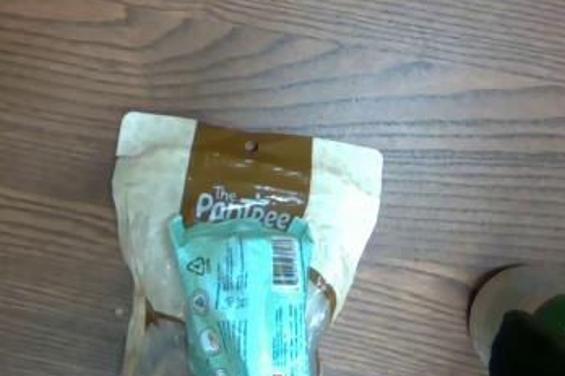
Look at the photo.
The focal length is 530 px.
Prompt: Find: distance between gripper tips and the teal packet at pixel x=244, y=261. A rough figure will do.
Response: That's about 0.17 metres.

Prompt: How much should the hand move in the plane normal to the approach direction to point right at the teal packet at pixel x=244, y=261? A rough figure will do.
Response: Go 0.01 metres right and 0.10 metres down.

